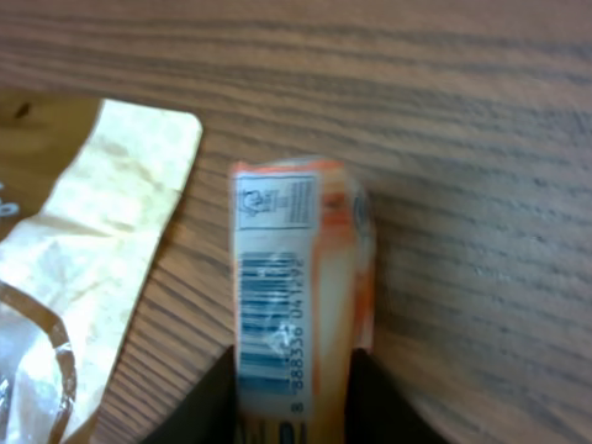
distant one of pixel [369, 384], pixel [463, 136] ... pixel [463, 136]
nearer the camera, pixel [387, 122] or pixel [347, 299] ... pixel [347, 299]
farther from lens, pixel [271, 222] or pixel [67, 167] ... pixel [67, 167]
distance from camera to pixel [344, 305] ... 7.5 centimetres
